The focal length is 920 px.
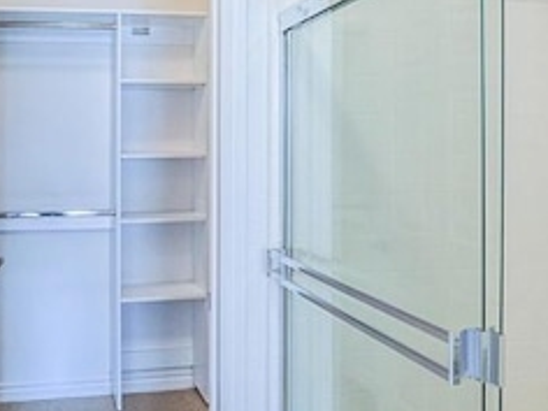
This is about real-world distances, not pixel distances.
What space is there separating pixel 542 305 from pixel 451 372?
4.03 ft

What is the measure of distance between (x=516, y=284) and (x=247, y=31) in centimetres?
107

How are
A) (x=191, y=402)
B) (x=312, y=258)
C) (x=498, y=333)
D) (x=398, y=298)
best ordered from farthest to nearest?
1. (x=191, y=402)
2. (x=312, y=258)
3. (x=398, y=298)
4. (x=498, y=333)

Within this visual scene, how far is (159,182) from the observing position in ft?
16.3

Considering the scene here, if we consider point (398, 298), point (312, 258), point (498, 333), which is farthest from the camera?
point (312, 258)

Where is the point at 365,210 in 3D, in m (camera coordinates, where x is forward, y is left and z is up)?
(2.06, -0.21, -0.01)

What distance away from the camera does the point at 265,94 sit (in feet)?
8.11

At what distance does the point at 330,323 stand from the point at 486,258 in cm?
69

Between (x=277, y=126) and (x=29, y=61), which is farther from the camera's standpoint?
(x=29, y=61)

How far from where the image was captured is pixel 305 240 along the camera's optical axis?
92.5 inches

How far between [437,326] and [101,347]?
3558 mm

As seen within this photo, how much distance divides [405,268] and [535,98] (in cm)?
109

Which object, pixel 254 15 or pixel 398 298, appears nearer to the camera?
pixel 398 298

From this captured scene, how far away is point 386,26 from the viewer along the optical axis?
194 cm

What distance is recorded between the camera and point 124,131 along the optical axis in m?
4.88

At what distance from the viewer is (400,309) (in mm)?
1813

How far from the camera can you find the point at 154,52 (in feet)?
16.0

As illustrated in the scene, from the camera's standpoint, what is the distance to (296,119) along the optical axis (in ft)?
8.03

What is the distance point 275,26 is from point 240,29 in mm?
91

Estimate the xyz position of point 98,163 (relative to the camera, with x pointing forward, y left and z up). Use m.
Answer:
(4.92, 0.87, 0.21)

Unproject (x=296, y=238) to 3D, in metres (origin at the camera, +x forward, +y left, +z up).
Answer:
(2.41, -0.06, -0.09)

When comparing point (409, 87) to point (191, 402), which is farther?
point (191, 402)

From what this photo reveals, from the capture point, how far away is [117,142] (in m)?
4.66
